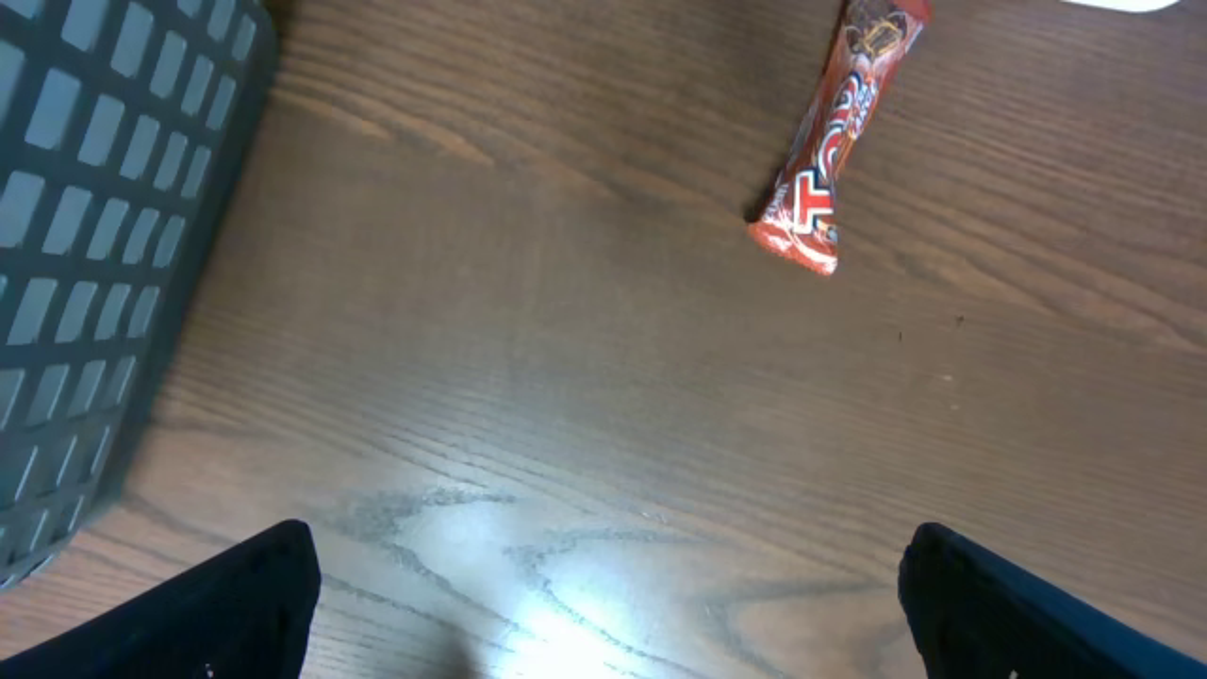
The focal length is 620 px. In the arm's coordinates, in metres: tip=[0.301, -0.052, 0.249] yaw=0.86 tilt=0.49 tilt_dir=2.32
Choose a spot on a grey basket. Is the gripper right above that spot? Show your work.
Grey basket: at (136, 78)
Going straight down, the gripper lands at: (580, 410)
Error right in the image ≈ -0.177 m
Error up in the image ≈ 0.138 m
Image right, in the arm's axes = (cos(yaw), sin(yaw)) = (cos(0.86), sin(0.86)) = (0.652, 0.758)
Image up, in the arm's axes = (-sin(yaw), cos(yaw)) = (-0.758, 0.652)
Move = error right · image right + error up · image up = -0.177 · (0.652, 0.758) + 0.138 · (-0.758, 0.652) = (-0.220, -0.044) m
Goal = tip + move = (0.301, -0.052) + (-0.220, -0.044) = (0.081, -0.096) m
Distance to move = √((-0.220)² + (-0.044)²) = 0.224 m
Lined up (within 0.02 m)? 0.224 ≥ 0.02, so no
